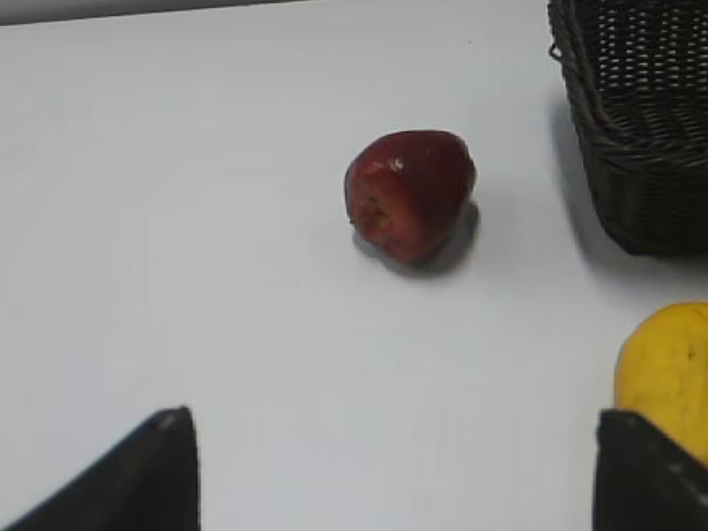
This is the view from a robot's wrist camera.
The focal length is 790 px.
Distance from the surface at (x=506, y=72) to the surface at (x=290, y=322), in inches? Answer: 11.2 in
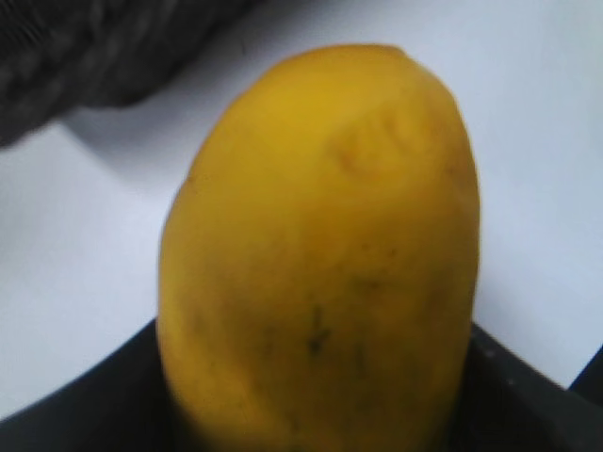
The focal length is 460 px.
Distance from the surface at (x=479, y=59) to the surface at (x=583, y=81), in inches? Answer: 2.1 in
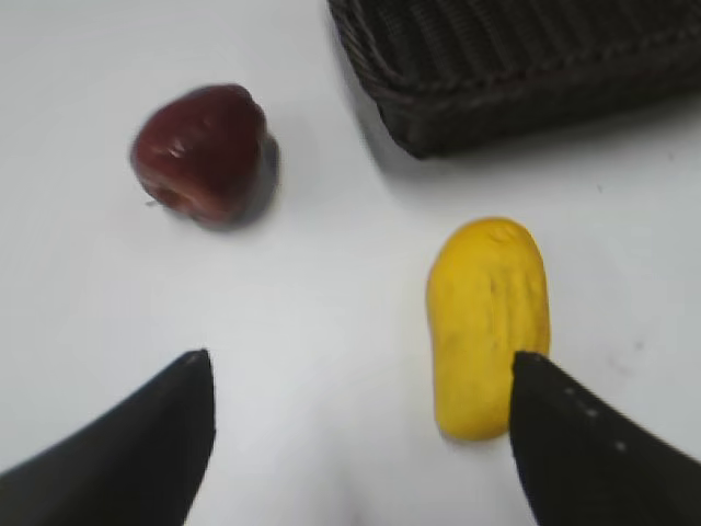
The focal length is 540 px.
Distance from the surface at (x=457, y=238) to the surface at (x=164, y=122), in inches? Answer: 6.6 in
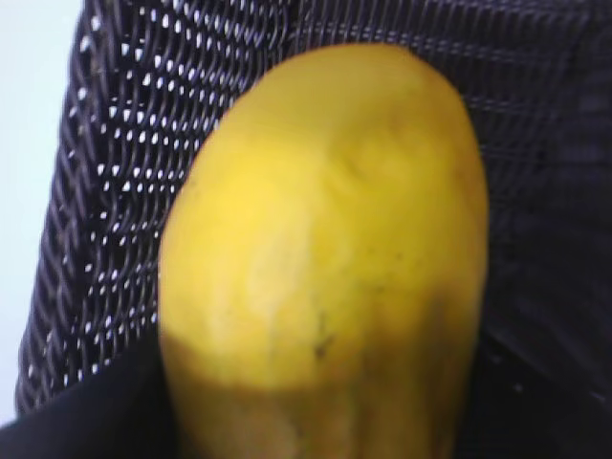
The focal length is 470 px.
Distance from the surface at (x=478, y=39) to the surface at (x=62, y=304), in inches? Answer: 7.5 in
